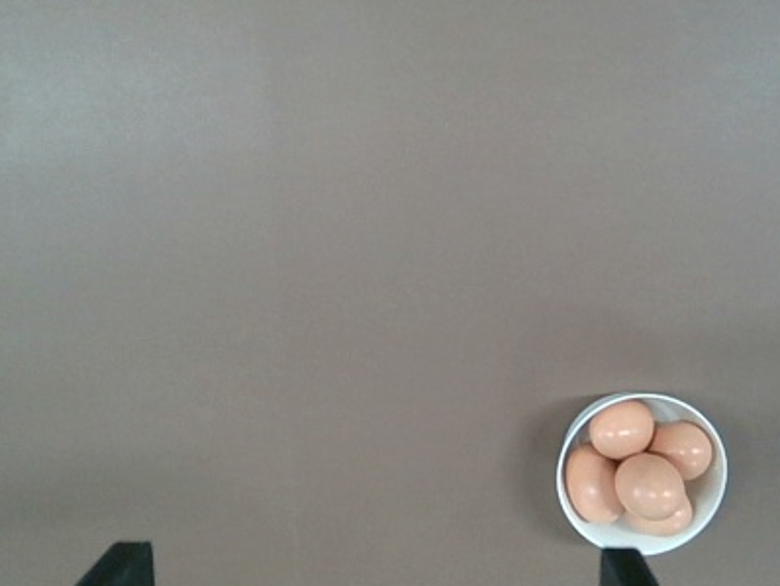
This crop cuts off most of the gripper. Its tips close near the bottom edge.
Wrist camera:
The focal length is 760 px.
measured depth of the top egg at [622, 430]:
0.52 m
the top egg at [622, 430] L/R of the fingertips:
right
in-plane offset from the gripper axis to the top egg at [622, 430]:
right by 0.14 m, then down by 0.08 m
